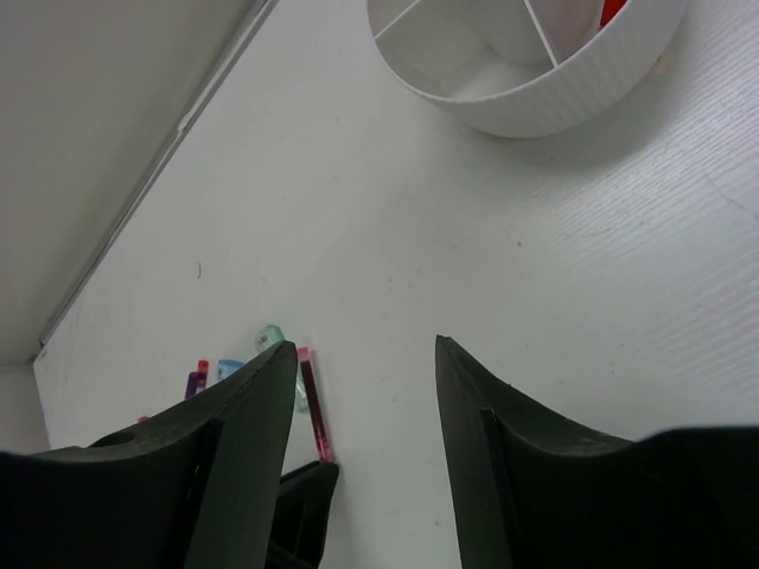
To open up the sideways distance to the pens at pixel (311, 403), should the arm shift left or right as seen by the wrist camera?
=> Right
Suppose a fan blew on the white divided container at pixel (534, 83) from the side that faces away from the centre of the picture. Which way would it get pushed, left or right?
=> Left
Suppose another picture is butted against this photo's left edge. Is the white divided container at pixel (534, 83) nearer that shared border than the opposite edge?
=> No
